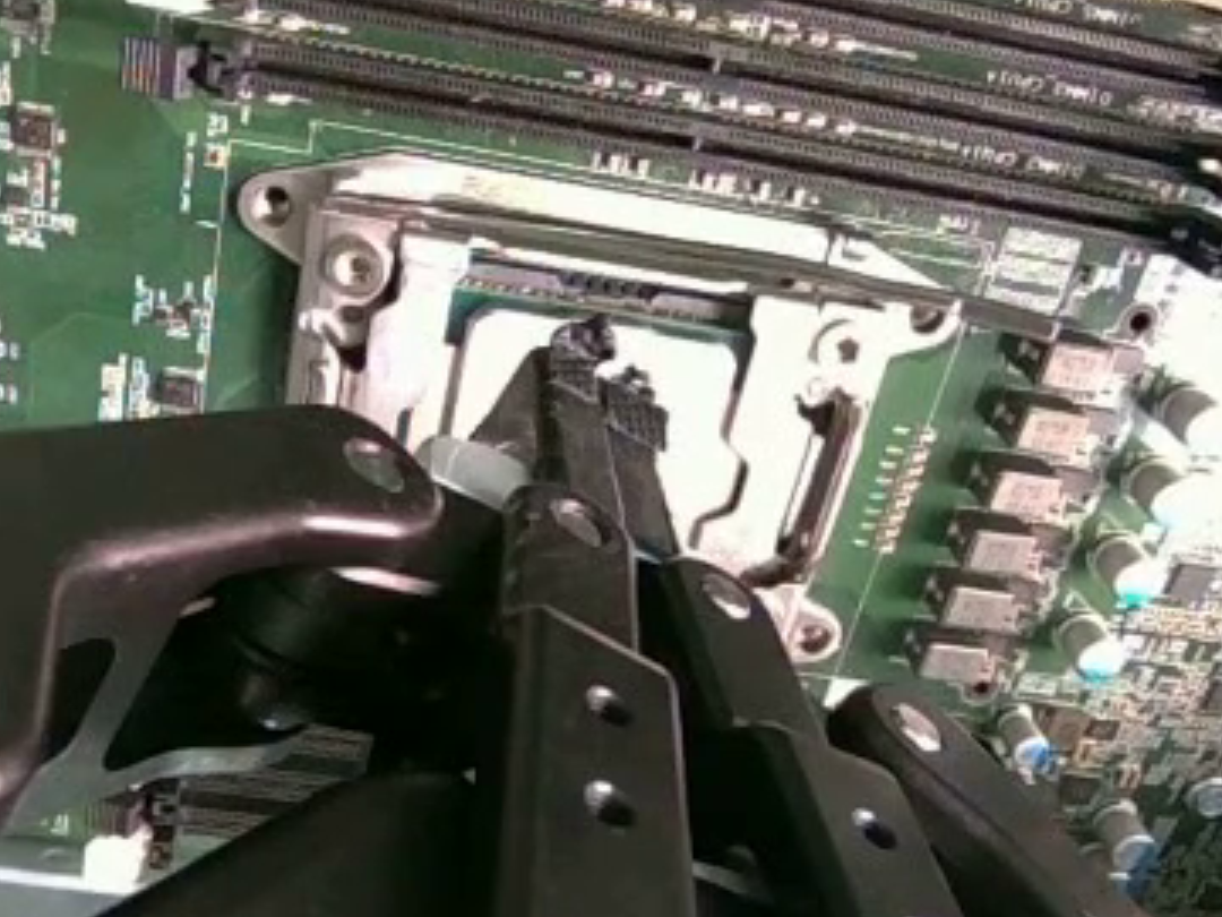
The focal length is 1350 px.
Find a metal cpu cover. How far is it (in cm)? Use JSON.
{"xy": [765, 327], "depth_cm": 18.5}
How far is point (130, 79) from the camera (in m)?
0.16
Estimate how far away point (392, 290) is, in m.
0.18
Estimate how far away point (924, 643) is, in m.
0.21
